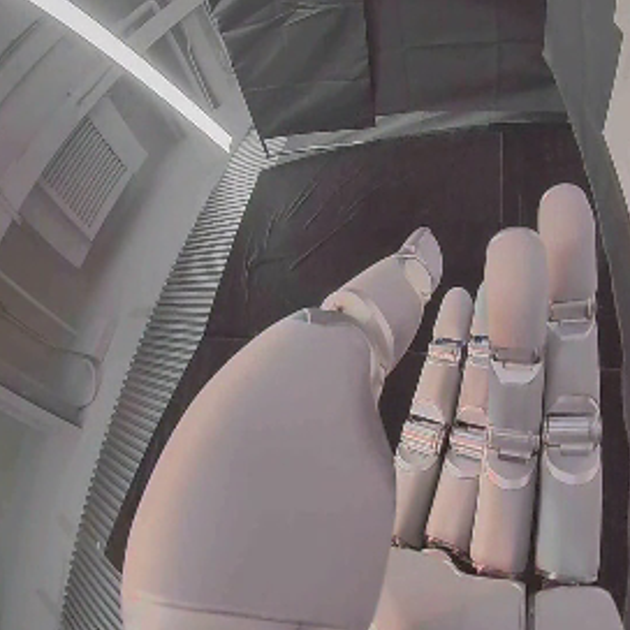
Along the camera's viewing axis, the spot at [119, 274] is 1.82 m out.
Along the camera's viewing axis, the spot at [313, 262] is 1.13 m out.
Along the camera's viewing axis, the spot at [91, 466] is 1.31 m out.
